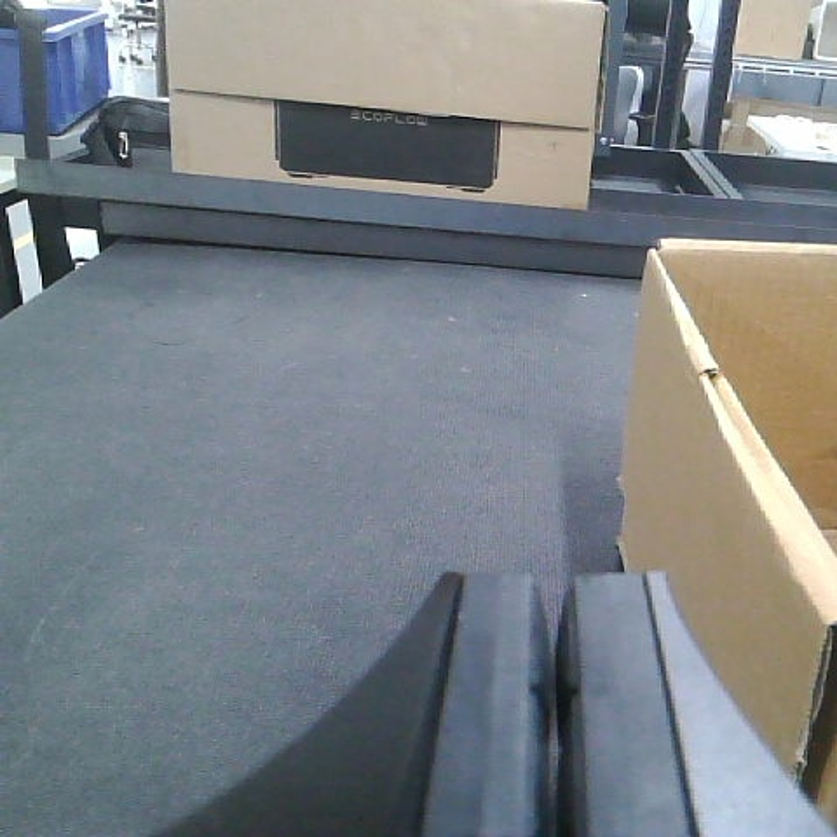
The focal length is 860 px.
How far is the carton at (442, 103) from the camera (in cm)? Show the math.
Real size ≈ 46.6 cm
Opposite edges: (171, 103), (597, 103)
Size in the image = 597 − 171 = 426 px
Depth = focal length × real size ÷ size in the image = 860 × 46.6 ÷ 426 = 94.1 cm
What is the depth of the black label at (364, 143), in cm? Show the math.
Real size ≈ 24.6 cm
Opposite edges: (278, 136), (497, 155)
Size in the image = √((497 − 278)² + (155 − 136)²) = 220 px
Depth = focal length × real size ÷ size in the image = 860 × 24.6 ÷ 220 = 96.2 cm
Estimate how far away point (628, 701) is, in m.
0.078
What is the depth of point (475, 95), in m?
0.960
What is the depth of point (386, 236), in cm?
101.3
